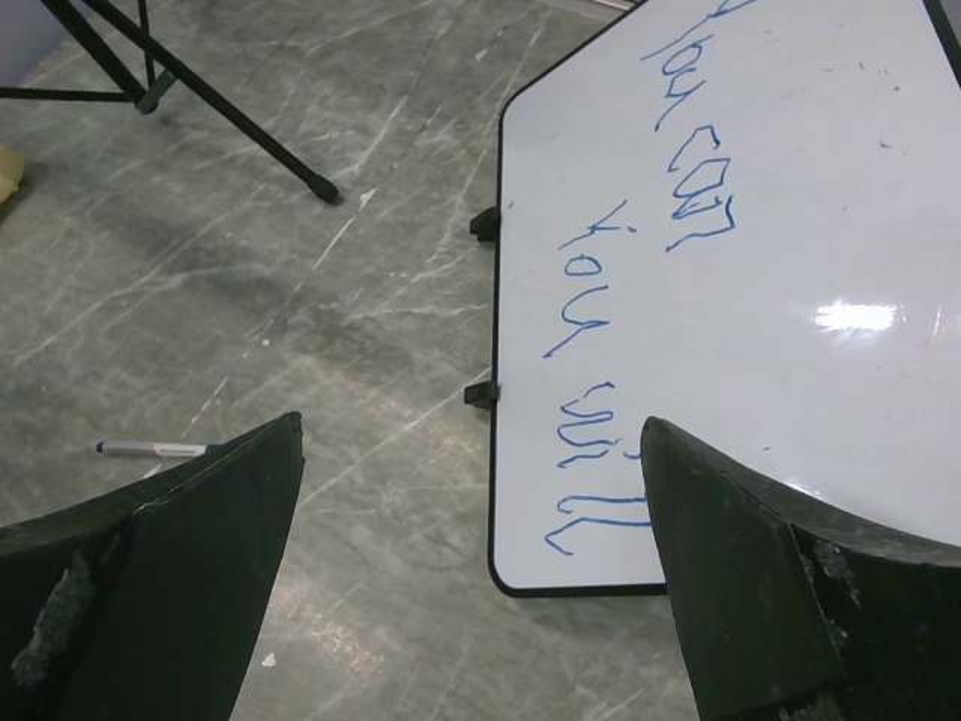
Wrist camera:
### How far does the arm still need to advance before the fingertips are even with the board at (x=729, y=202)?
Around 0.200 metres to go.

### Is the board at (x=729, y=202) sitting left or right of the fingertips?
Confirmed: right.

